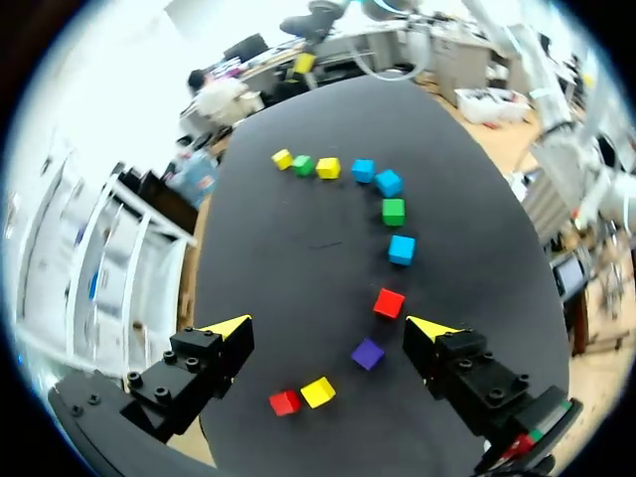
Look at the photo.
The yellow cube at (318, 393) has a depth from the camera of 22 cm.
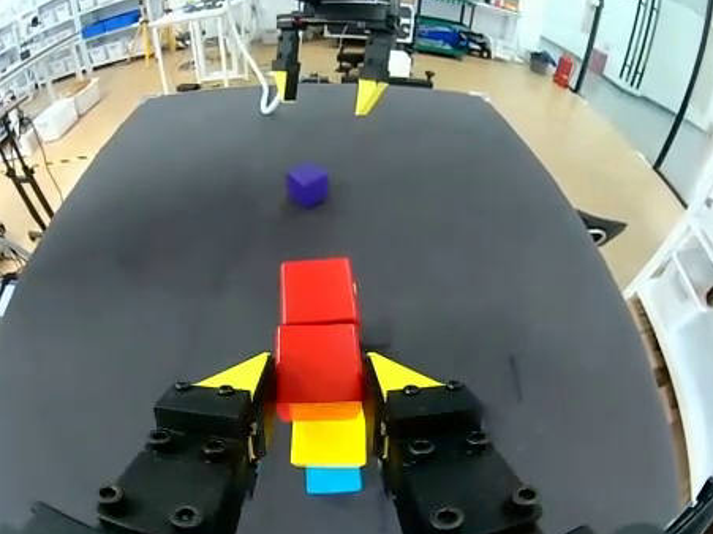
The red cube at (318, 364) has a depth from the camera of 10 cm.
